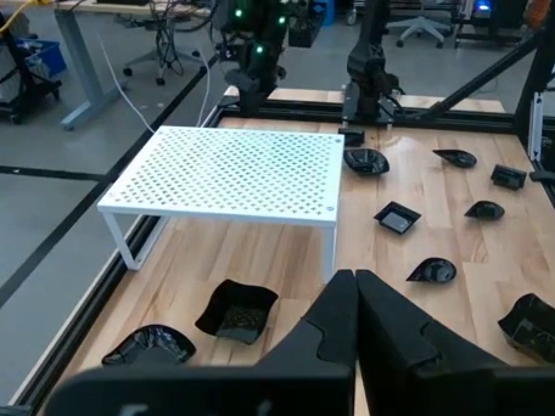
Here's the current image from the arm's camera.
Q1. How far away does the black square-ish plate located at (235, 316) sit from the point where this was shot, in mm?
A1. That's 529 millimeters.

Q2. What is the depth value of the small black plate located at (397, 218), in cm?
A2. Maybe 70.0 centimeters.

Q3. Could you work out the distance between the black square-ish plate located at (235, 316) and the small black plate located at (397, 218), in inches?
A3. They're about 13.0 inches apart.

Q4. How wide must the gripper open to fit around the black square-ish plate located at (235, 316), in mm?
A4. That'd be about 85 millimeters.

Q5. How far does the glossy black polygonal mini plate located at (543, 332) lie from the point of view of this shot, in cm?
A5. The camera is 50.6 centimeters from the glossy black polygonal mini plate located at (543, 332).

